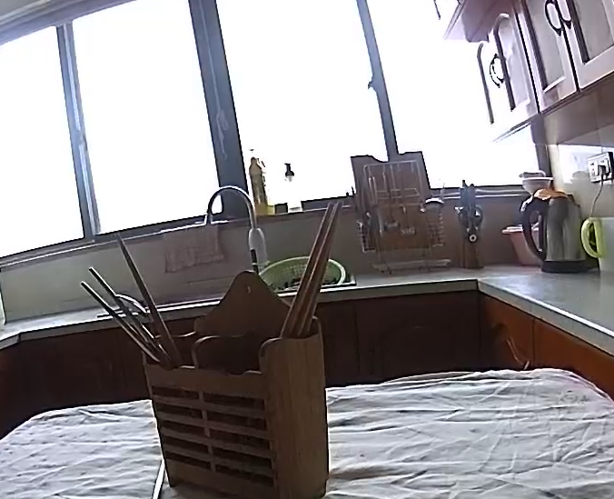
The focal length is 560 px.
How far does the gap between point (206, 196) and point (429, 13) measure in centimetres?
126.4

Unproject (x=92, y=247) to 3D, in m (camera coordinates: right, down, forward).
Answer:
(-0.877, -0.032, 2.210)

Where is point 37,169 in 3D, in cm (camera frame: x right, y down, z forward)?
(-121.4, -42.9, 239.3)

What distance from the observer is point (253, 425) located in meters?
0.40

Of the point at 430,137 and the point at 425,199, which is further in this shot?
the point at 430,137

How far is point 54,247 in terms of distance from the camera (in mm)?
2338

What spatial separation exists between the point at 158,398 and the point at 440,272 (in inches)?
56.58

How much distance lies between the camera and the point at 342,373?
155.8 centimetres

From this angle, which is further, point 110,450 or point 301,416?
point 110,450

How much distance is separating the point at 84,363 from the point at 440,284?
1087 millimetres

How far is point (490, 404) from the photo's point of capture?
0.61m

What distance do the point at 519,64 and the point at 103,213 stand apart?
70.69 inches

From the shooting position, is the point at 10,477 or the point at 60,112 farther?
the point at 60,112

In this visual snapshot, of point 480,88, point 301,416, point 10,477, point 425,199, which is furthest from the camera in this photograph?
point 480,88

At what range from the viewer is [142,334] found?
468 mm

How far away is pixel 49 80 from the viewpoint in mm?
2378

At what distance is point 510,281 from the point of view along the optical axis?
4.551 ft

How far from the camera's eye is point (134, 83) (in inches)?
93.46

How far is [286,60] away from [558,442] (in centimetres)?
212.7

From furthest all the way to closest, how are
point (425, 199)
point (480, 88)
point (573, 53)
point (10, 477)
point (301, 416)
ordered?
point (480, 88) → point (425, 199) → point (573, 53) → point (10, 477) → point (301, 416)

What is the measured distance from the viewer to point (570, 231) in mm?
1545

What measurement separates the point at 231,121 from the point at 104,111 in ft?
1.92

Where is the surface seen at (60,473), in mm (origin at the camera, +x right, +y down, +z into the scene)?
(-257, 227, 510)
